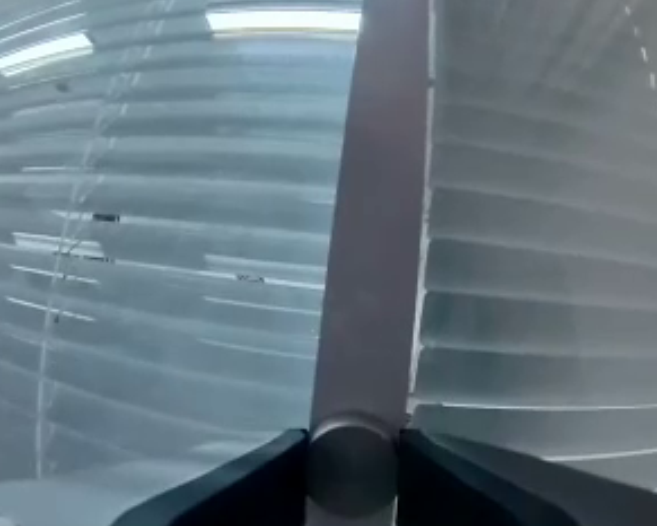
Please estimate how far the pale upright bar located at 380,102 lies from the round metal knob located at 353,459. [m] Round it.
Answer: roughly 0.13m
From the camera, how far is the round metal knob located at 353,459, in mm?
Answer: roughly 98mm
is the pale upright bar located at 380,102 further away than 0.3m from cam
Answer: no
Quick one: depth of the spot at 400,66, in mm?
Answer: roughly 123mm
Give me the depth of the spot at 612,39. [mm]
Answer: roughly 162mm
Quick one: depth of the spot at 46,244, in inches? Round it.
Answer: roughly 7in
